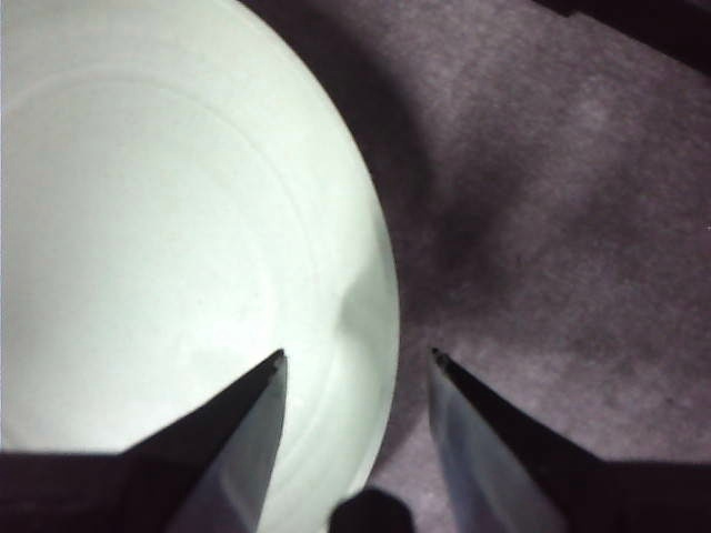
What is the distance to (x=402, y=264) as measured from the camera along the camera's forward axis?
150 mm

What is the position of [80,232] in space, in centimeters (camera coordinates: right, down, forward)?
(-9.8, -1.1, 17.5)

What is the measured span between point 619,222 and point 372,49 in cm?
8.4

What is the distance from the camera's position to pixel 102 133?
0.168m

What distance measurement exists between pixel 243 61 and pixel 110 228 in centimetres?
7.6

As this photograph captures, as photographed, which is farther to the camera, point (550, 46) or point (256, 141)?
point (256, 141)

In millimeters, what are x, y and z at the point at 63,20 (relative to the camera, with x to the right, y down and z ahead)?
(-97, -79, 162)

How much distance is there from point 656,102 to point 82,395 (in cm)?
20.6

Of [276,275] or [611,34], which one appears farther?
[276,275]

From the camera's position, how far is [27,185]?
177mm

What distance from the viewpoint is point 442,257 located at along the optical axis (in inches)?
5.79

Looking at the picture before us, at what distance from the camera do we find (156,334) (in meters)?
0.173

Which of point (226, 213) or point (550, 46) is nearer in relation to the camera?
point (550, 46)

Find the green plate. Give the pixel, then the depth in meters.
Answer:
(168, 245), 0.167 meters

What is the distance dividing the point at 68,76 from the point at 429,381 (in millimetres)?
154

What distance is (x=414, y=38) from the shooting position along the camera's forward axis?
14.2 centimetres

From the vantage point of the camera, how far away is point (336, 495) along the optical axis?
0.523ft

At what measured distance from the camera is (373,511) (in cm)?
9.1
